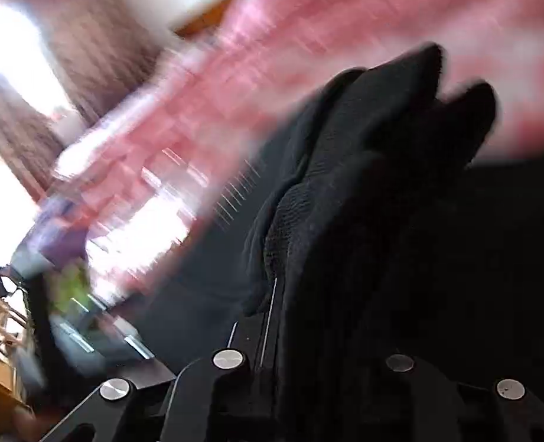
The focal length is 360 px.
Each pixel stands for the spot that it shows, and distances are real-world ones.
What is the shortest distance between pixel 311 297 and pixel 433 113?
6.0 cm

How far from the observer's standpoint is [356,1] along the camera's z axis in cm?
113.8

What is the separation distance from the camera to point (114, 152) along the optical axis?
1.041m

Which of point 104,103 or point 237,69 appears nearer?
point 237,69

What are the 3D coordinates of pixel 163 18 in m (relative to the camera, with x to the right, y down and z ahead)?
(-1.262, -2.210, 3.478)

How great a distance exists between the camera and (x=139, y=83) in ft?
12.970

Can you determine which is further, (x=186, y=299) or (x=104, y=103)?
(x=104, y=103)

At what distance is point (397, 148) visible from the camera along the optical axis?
91mm

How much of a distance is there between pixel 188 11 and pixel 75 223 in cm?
312.8

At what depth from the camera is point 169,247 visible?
1.520ft

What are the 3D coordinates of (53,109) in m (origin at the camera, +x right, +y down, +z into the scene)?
(-2.528, -1.220, 3.479)

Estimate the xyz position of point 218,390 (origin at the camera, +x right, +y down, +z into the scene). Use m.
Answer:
(-0.013, 0.039, 0.076)

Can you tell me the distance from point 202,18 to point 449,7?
285.1 cm

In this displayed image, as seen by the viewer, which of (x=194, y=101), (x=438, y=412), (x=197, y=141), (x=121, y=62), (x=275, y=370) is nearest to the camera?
(x=438, y=412)

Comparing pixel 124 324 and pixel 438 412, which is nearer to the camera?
pixel 438 412

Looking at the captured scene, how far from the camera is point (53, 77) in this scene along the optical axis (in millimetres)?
3382

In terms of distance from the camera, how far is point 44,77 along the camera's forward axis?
3.321m

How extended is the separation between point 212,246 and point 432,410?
0.994ft

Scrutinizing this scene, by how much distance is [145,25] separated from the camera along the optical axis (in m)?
3.780

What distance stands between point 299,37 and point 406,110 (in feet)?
3.607

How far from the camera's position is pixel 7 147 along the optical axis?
3.231 m

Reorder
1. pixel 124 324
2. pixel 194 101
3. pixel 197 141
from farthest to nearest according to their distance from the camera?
pixel 194 101 > pixel 197 141 > pixel 124 324

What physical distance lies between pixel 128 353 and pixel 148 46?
14.624 feet
